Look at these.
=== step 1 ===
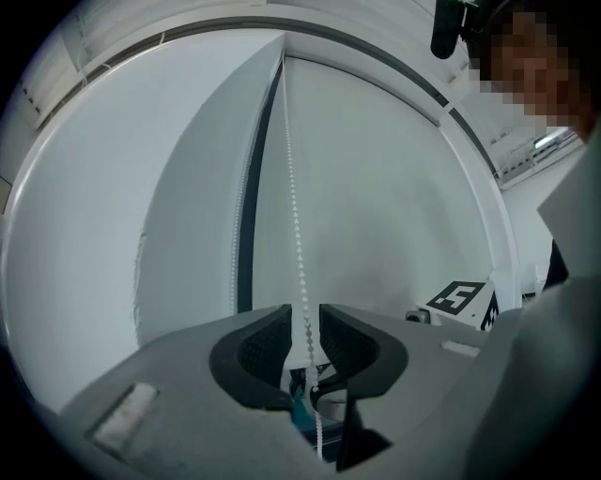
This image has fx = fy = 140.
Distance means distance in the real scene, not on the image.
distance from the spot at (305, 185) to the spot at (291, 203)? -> The distance is about 0.052 metres.
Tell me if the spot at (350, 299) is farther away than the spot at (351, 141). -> no
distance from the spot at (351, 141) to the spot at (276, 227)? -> Around 0.326 metres.
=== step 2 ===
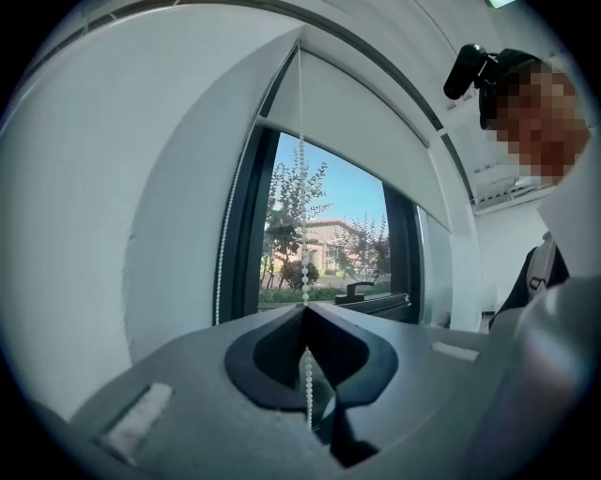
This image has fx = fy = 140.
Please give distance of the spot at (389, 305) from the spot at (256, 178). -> The distance is about 0.611 metres.
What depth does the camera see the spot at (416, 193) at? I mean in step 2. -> I'd say 0.498 metres.
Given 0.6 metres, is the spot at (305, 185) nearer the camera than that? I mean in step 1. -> yes
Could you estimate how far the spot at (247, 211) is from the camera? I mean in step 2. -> Approximately 0.306 metres.
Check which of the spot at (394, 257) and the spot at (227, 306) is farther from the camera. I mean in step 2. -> The spot at (394, 257) sits farther back.
